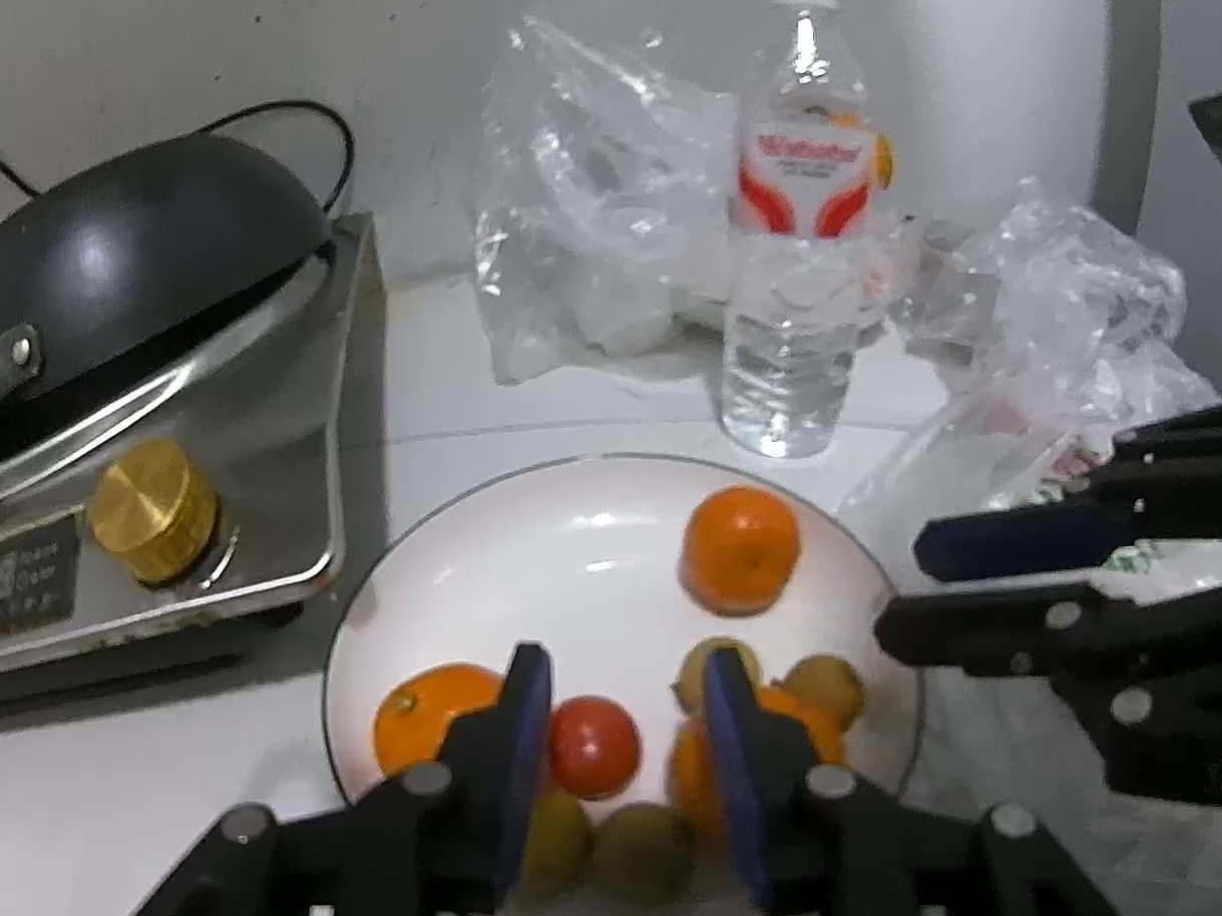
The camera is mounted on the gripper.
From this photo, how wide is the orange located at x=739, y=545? Roughly 3.8 centimetres.
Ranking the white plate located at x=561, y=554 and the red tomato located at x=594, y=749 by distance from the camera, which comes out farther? The white plate is the farther one.
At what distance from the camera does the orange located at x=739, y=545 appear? That's 18.9 centimetres.
